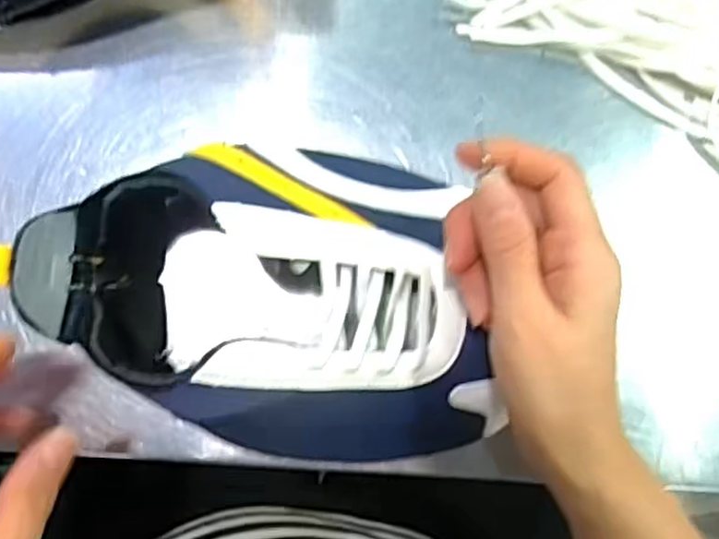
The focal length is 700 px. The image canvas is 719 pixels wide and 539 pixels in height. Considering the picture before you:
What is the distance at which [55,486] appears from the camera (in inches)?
11.03

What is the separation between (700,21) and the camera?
14.15 inches

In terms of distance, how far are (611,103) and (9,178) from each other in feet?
1.052

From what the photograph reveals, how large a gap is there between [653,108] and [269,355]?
9.82 inches

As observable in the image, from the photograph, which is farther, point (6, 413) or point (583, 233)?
point (6, 413)

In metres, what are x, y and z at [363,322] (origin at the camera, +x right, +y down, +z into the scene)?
(0.002, 0.023, 0.307)

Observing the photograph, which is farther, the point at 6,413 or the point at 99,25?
the point at 99,25

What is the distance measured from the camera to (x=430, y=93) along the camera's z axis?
377 mm

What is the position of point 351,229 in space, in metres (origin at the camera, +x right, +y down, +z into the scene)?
(-0.004, -0.018, 0.313)

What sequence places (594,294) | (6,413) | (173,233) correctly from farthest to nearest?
(173,233) > (6,413) > (594,294)

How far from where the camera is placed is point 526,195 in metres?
0.284

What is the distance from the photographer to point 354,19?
1.243 ft

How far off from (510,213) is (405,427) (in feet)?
0.423

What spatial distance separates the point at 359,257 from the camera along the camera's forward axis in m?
0.310

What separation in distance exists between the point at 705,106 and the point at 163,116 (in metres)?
0.286

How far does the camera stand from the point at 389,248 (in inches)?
12.52

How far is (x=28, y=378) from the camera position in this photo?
0.343m

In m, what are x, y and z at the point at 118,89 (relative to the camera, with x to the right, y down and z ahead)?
(-0.126, -0.094, 0.369)

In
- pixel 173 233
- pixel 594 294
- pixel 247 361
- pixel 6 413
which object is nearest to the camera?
pixel 594 294

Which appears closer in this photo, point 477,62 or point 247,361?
point 247,361

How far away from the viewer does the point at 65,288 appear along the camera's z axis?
29.0cm

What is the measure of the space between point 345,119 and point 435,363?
14.2cm

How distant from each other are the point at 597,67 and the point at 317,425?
0.241 metres
